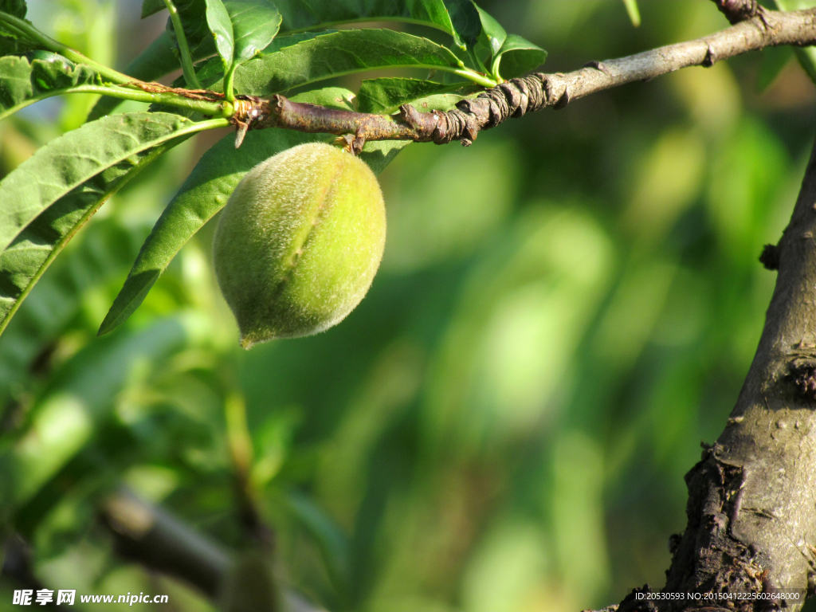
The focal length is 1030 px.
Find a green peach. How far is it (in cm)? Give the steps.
Pixel: (300, 242)
Edges: (247, 347), (343, 151)
Size in pixels = √((343 - 247)² + (347 - 151)²) = 218 px
Actual size ≈ 4.1 cm
Distance = focal length × actual size / size in pixels = 1030 × 4.1 / 218 = 19.4 cm
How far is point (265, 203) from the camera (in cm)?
19.1
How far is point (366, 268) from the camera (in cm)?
19.8
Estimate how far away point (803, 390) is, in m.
0.187
